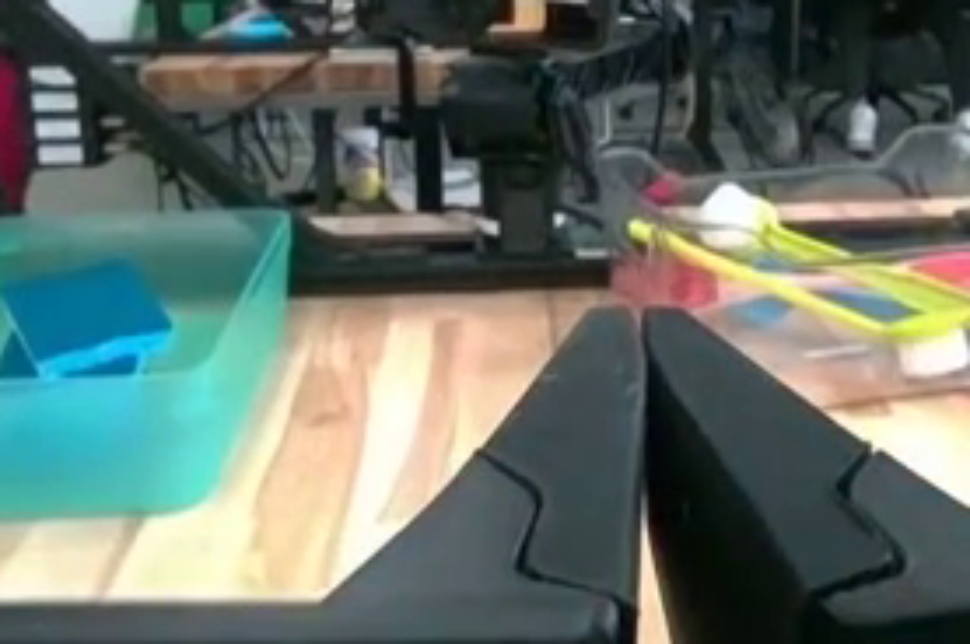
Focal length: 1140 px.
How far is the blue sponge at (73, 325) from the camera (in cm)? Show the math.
Real size ~ 6.7 cm
Edges: (16, 337), (160, 307)
Apparent size = sqrt((160 - 16)**2 + (337 - 307)**2) = 147 px
Depth = focal length * real size / apparent size = 1140 * 6.7 / 147 = 52.0 cm
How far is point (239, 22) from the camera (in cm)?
208.9
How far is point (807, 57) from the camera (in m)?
4.186
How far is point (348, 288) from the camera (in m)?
0.753
